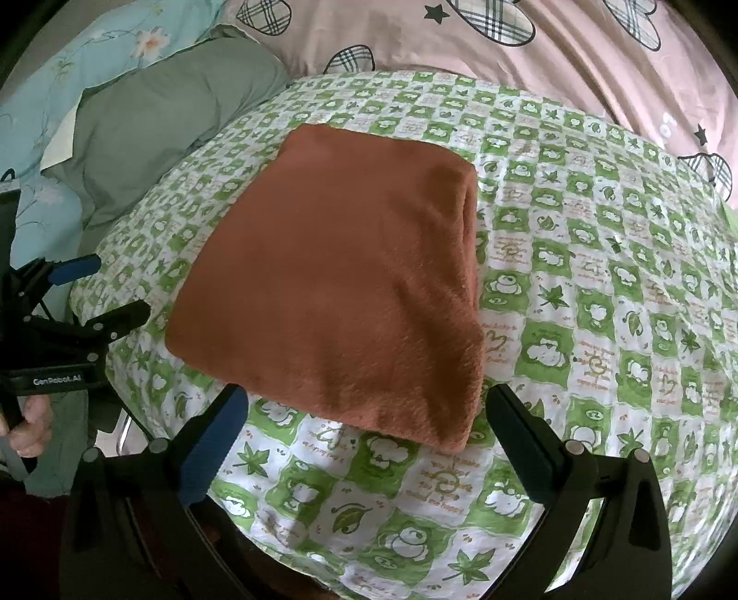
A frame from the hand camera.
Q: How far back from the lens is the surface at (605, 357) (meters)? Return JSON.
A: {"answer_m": 0.145}
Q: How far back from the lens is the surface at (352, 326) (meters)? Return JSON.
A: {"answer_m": 0.173}
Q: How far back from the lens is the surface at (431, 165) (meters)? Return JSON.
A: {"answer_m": 0.253}
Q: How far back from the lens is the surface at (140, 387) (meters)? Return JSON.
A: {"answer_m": 0.205}
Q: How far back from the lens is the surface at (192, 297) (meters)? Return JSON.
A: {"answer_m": 0.198}
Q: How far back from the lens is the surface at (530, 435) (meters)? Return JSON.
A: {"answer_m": 0.073}
